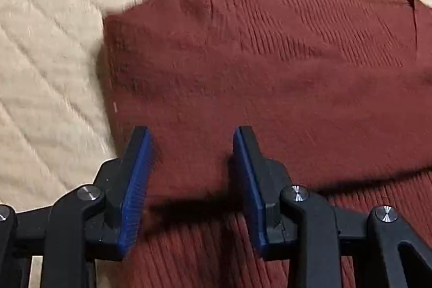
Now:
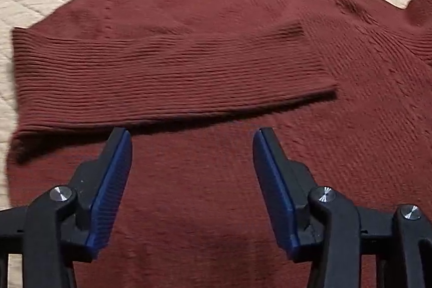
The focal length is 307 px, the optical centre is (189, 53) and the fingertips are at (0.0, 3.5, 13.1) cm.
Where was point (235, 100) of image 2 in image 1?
[404, 158]
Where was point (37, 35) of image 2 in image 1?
[149, 31]
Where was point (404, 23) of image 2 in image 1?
out of view
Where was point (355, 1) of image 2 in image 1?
out of view
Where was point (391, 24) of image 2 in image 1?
out of view
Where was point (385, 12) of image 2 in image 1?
out of view
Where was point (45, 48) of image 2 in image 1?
[160, 50]
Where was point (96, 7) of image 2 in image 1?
[220, 1]
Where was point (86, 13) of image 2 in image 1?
[209, 7]
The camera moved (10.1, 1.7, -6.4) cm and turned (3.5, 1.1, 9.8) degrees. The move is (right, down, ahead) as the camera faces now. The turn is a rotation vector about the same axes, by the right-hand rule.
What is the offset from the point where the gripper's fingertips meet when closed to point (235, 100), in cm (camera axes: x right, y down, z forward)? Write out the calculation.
Match in image 1: (404, 158)
Lens distortion: too large to triangulate
Depth ~ 20.8 cm
Right of the camera = (x - centre x) * depth / focal length = (235 - 189) * 20.8 / 307 = 3.1 cm
Down from the camera = (y - centre y) * depth / focal length = (100 - 53) * 20.8 / 307 = 3.2 cm
Offset = (right, down, depth) - fingertips = (3.1, 3.2, 20.8) - (0.0, 3.5, 13.1) = (3.1, -0.3, 7.7) cm
Would closing now pinch that exact spot? no
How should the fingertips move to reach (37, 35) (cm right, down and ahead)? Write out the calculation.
Match in image 1: (149, 31)
Lens distortion: too large to triangulate
Depth ~ 23.8 cm
Right of the camera ~ -13.0 cm
Down from the camera ~ -1.5 cm
Offset = (right, down, depth) - fingertips = (-13.0, -1.5, 23.8) - (0.0, 3.5, 13.1) = (-13.0, -5.0, 10.7) cm
Would closing now pinch that exact spot? no
